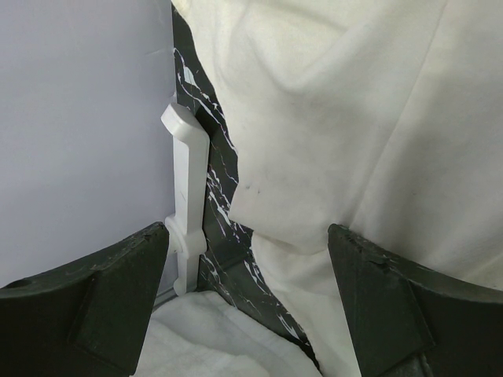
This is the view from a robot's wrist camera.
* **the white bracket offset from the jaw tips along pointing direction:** 95 millimeters.
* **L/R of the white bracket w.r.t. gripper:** Left.
